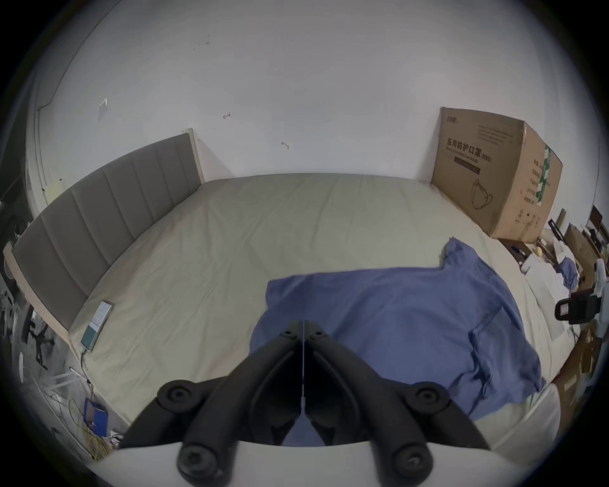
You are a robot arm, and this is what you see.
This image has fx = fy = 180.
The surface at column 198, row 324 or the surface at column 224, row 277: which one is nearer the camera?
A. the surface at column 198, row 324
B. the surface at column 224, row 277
A. the surface at column 198, row 324
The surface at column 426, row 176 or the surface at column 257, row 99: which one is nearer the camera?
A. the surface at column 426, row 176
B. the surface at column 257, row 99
B. the surface at column 257, row 99
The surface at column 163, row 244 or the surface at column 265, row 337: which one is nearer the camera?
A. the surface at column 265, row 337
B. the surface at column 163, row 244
A. the surface at column 265, row 337
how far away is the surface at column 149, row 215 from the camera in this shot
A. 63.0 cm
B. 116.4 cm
A. 63.0 cm
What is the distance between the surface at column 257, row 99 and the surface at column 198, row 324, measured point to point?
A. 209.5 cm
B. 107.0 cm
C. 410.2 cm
B. 107.0 cm
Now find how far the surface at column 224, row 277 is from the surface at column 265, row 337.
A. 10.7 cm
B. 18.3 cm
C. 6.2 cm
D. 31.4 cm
B. 18.3 cm
